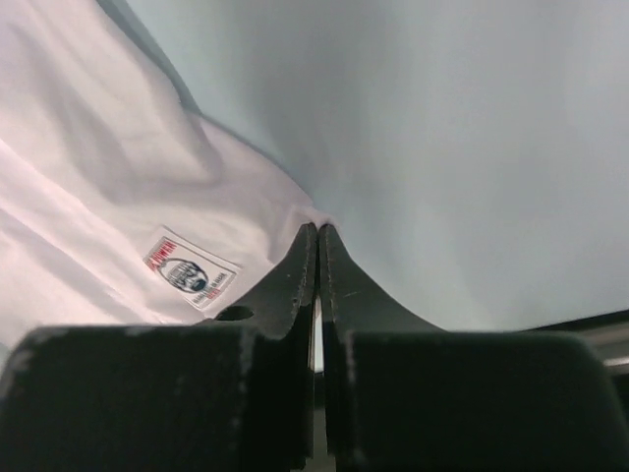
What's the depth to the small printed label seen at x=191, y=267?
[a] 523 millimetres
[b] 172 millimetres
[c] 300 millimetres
[b] 172 millimetres
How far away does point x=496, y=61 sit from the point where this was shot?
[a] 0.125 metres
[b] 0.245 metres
[a] 0.125 metres
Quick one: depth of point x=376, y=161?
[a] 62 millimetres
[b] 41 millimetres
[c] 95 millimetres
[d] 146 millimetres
[d] 146 millimetres
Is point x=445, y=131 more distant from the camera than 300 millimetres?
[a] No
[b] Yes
[a] No
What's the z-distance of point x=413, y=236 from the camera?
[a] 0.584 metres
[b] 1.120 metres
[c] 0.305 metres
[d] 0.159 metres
[d] 0.159 metres
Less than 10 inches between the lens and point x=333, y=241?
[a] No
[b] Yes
[b] Yes
